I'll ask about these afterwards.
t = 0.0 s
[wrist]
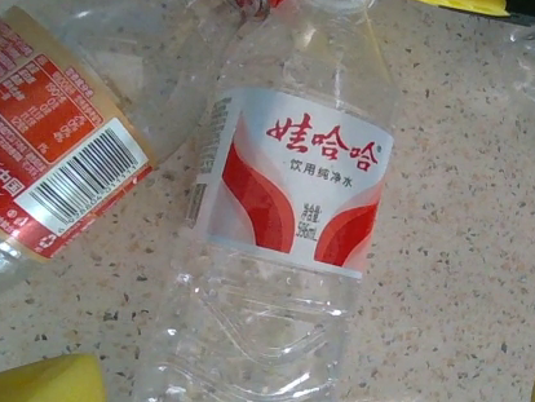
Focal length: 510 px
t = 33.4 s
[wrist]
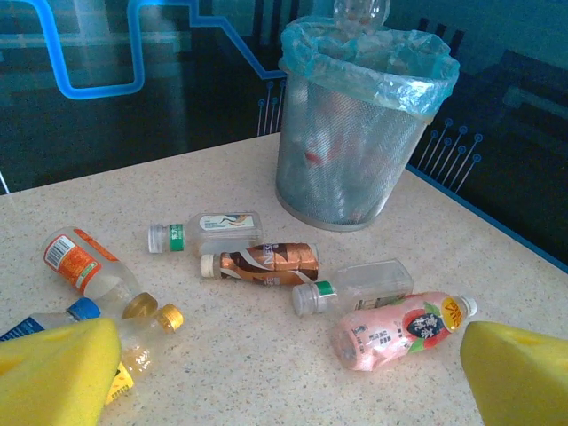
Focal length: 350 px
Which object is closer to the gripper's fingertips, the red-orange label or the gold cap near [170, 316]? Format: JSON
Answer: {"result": "gold cap"}
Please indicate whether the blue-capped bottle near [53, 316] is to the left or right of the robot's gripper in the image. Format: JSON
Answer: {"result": "left"}
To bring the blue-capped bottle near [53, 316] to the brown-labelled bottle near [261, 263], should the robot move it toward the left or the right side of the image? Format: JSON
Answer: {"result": "right"}
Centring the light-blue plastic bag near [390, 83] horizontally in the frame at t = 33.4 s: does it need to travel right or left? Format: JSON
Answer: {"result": "left"}
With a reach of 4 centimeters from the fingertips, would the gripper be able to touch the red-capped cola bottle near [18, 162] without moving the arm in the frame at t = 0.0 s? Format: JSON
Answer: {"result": false}
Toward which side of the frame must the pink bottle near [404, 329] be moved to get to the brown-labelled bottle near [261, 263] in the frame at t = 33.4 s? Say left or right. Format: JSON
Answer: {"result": "left"}
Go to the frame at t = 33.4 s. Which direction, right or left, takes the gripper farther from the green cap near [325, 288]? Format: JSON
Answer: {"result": "left"}
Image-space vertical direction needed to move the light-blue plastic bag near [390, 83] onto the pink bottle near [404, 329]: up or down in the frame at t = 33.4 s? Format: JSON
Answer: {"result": "down"}
